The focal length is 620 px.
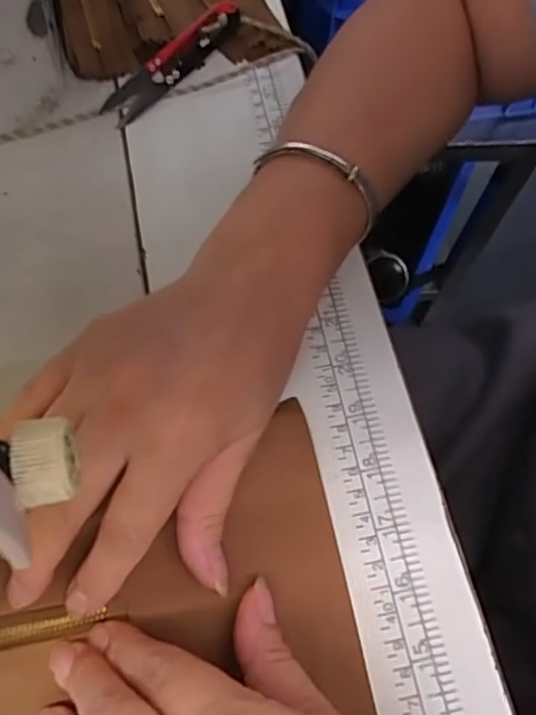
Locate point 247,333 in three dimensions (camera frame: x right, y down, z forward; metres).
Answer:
(-0.008, -0.009, 0.232)

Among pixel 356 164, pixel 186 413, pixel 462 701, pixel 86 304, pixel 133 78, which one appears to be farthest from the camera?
pixel 133 78

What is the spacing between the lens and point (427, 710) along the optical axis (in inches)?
9.40

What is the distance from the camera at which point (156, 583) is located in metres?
0.247

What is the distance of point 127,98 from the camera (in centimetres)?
35.2

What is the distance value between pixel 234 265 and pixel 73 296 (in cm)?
10.2

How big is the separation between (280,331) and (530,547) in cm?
27.5

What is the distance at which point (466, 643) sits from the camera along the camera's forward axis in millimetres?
249

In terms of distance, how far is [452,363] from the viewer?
0.485m

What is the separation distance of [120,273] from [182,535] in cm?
13.6

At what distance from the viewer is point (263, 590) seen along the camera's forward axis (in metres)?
0.243

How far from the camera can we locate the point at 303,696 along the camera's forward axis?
0.218 m

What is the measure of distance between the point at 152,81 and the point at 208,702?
1.046ft

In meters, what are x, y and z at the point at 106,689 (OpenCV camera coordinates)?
(-0.053, 0.109, 0.203)

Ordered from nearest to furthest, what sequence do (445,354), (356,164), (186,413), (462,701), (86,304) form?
1. (186,413)
2. (462,701)
3. (356,164)
4. (86,304)
5. (445,354)

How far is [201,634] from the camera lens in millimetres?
244

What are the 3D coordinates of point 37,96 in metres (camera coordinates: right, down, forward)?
(-0.125, -0.141, 0.332)

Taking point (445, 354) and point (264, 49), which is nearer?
point (264, 49)

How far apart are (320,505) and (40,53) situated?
27.0 cm

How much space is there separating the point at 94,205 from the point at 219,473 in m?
0.166

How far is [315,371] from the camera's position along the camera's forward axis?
0.294m

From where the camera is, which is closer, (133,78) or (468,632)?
(468,632)

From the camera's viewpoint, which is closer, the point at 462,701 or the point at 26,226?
the point at 462,701
